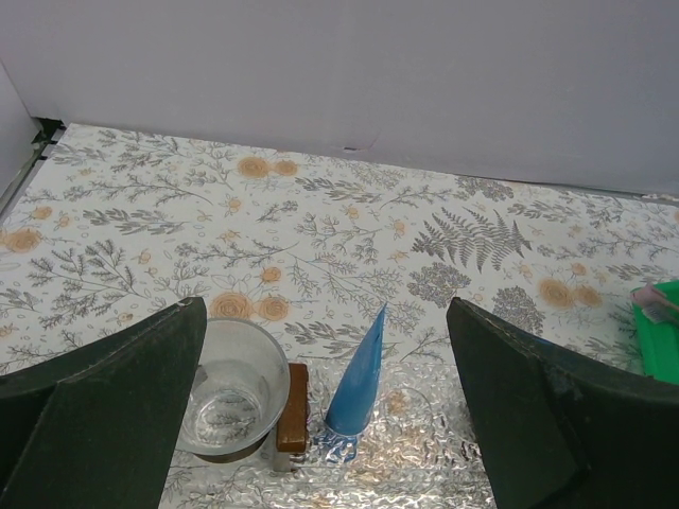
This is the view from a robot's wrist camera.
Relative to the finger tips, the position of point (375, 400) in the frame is lower.
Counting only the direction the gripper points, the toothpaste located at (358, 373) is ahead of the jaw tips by 0.8 in.
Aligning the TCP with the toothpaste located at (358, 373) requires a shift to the right.
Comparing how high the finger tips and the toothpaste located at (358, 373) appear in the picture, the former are higher.
